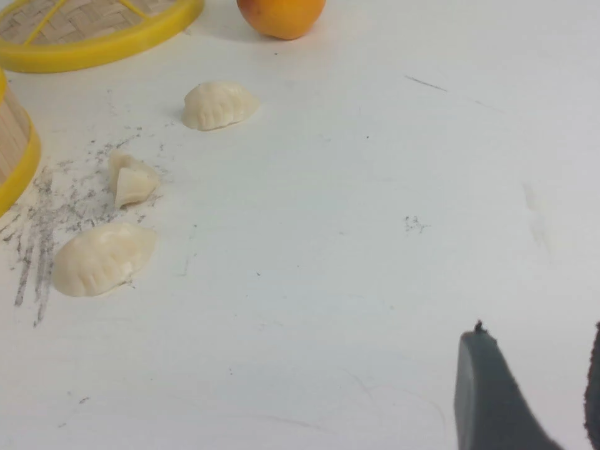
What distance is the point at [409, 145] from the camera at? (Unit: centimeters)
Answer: About 33.0 centimeters from the camera.
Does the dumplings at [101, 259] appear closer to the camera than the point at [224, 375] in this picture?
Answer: no
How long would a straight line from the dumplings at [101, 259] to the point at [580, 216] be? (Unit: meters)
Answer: ~0.240 meters
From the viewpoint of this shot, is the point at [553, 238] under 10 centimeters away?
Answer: no
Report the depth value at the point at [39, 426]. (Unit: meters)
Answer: Close to 0.240 meters.
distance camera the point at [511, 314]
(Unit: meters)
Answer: The point at [511, 314] sits about 0.239 meters away.
